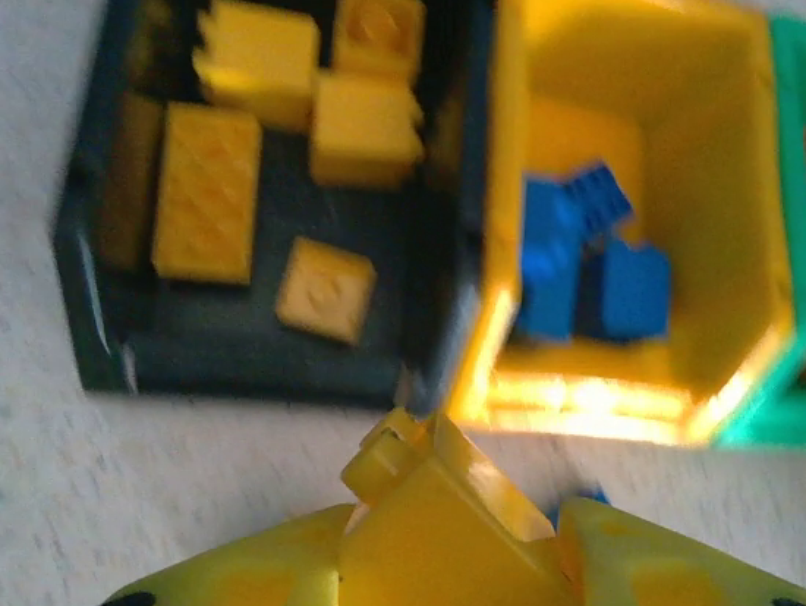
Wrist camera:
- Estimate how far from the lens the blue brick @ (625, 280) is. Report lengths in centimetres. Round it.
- around 24 centimetres
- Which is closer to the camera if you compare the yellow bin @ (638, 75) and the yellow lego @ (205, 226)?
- the yellow lego
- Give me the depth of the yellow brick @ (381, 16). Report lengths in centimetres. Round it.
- around 22 centimetres
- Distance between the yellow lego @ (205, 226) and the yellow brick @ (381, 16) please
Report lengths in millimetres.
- around 107 millimetres
